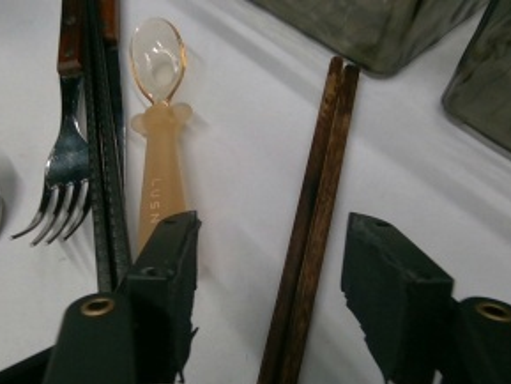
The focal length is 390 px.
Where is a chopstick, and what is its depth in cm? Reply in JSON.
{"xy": [278, 368], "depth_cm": 11.9}
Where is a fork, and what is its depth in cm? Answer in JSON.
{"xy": [66, 207], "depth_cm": 15.6}
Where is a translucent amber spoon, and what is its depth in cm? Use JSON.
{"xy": [156, 48], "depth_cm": 18.4}
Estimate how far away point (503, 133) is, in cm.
14.1
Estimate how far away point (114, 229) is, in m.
0.144
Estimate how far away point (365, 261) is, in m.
0.083
